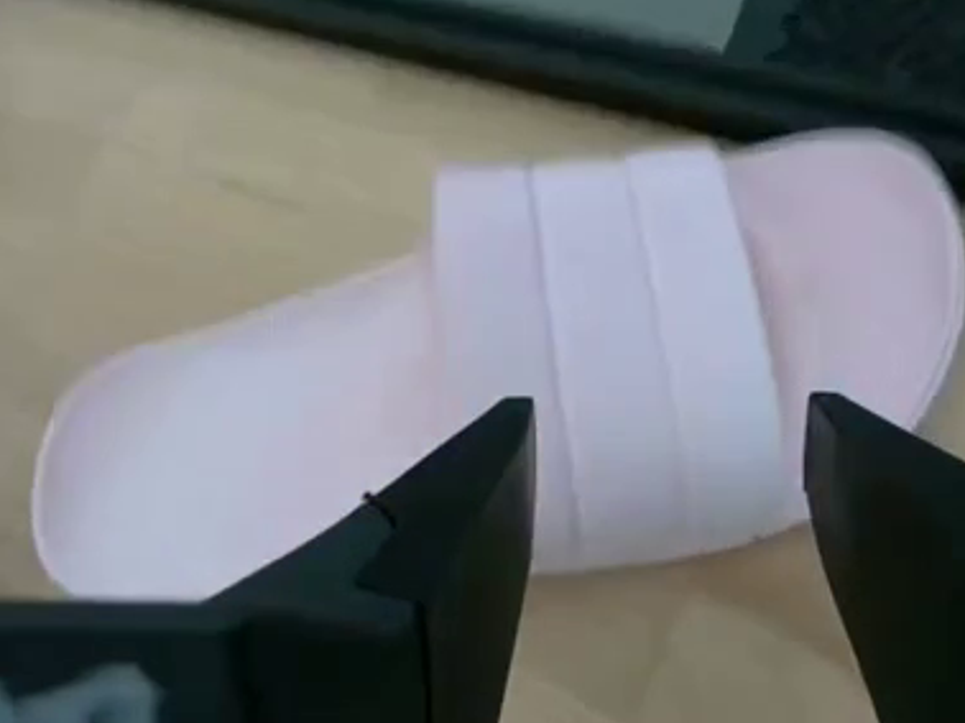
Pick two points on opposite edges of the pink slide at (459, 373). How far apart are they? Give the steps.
Actual size ≈ 23.9 cm
Endpoints: (54, 414), (961, 324)
Size in pixels = √((961 - 54)² + (414 - 324)²) = 911 px
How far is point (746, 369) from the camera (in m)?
0.17
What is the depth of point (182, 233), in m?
0.29
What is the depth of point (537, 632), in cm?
21.3
